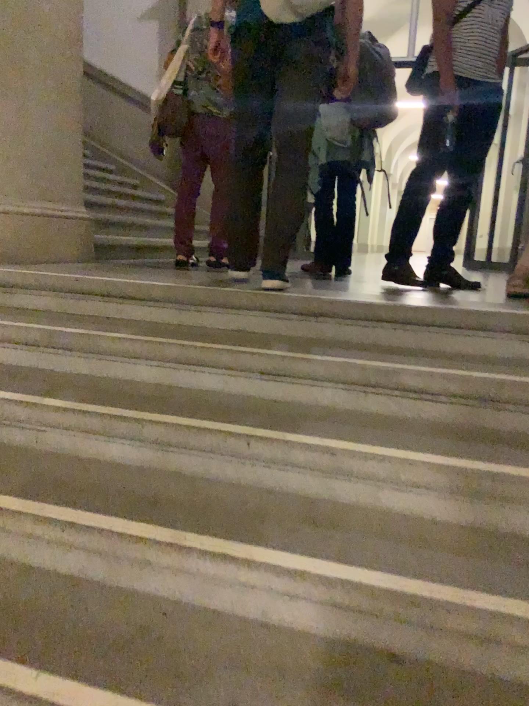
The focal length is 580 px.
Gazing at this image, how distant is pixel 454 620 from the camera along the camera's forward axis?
1.14 m

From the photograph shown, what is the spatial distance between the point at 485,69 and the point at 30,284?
225 centimetres

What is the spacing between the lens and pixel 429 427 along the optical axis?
5.31 ft

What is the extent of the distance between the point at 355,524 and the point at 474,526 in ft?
0.92

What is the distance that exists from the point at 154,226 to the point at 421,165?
2.32 m

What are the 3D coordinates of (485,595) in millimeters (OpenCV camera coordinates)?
(427, 483, 1123)

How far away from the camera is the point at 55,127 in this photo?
3.05m

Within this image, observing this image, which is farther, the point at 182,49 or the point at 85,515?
the point at 182,49

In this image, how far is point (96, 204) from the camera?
468 cm

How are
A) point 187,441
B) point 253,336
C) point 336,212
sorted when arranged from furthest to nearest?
point 336,212 > point 253,336 > point 187,441

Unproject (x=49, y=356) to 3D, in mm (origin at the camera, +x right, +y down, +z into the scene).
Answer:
(-737, 36, 2006)

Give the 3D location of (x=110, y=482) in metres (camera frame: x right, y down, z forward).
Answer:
(-0.41, 0.36, 1.54)

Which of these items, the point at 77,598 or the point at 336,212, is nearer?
the point at 77,598

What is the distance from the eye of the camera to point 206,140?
3.50m

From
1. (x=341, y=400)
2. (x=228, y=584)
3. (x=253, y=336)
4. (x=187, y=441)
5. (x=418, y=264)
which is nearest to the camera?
(x=228, y=584)

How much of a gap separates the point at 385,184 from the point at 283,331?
1.23 m

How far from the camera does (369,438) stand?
1552 millimetres

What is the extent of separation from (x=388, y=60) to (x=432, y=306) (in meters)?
1.72

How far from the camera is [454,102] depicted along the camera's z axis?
8.82 feet

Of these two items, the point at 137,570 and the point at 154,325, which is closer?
the point at 137,570

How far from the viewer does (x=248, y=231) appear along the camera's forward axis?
250 cm

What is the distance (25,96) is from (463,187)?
2180 millimetres

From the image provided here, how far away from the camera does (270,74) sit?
2.28 meters
